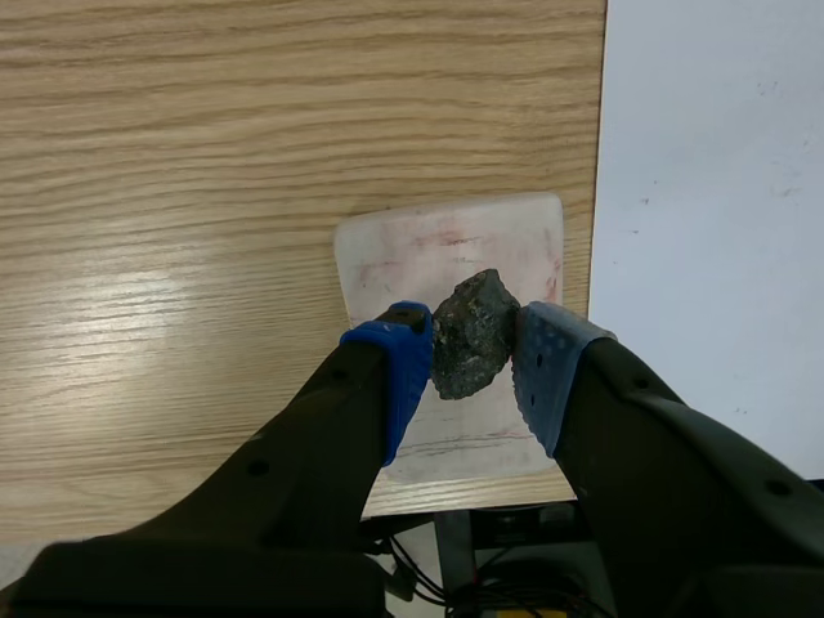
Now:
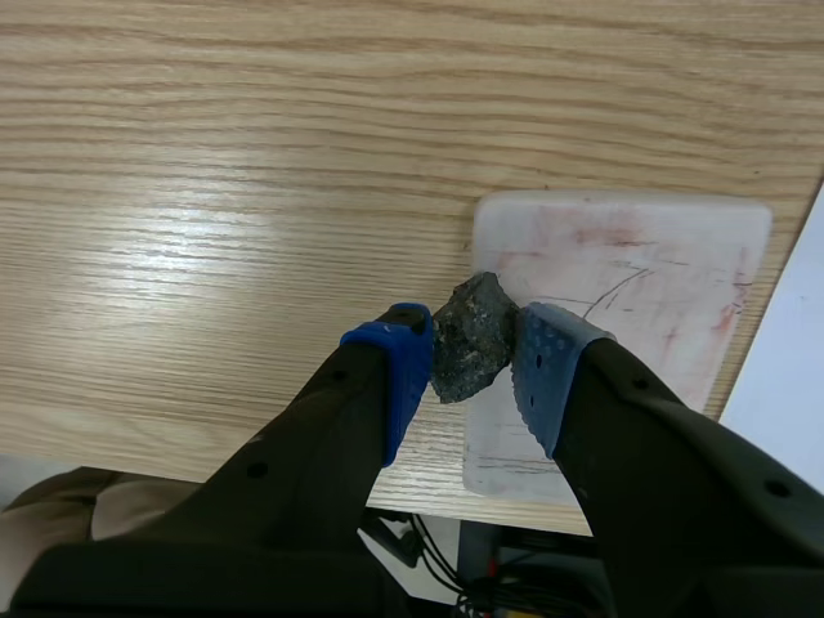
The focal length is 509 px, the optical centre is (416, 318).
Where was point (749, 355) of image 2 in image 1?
[592, 316]
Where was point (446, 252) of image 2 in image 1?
[324, 275]
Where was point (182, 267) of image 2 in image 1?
[96, 328]
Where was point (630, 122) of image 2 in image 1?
[442, 146]
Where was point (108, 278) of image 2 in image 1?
[28, 351]
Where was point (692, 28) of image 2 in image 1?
[467, 70]
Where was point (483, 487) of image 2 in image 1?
[404, 475]
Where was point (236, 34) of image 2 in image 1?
[106, 123]
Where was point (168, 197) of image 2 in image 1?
[72, 269]
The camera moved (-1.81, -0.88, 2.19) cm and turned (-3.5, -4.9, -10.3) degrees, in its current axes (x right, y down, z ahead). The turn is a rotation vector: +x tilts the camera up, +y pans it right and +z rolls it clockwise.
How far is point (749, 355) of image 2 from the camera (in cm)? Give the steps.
In image 1: (592, 316)
Lens distortion: small
Without the rotation = (592, 316) rotated by (3.5, 4.9, 10.3) degrees = (642, 321)
Disparity in x = 642 - 749 = -107 px
Pixels from centre = 642 - 416 = 226 px
Depth = (focal length * move right - pixels from centre * move ahead) / disparity = (509 * (-1.81) - 226 * 2.19) / (-107) = (-921.29 - 494.94) / (-107) = -1416.23 / (-107) = 13.2 cm
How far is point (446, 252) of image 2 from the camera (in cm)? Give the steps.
In image 1: (324, 275)
Lens distortion: small
Without the rotation = (324, 275) rotated by (3.5, 4.9, 10.3) degrees = (379, 232)
Disparity in x = 379 - 446 = -67 px
Pixels from centre = 379 - 416 = -37 px
Depth = (focal length * move right - pixels from centre * move ahead) / disparity = (509 * (-1.81) - (-37) * 2.19) / (-67) = (-921.29 - (-81.03)) / (-67) = -840.26 / (-67) = 12.5 cm
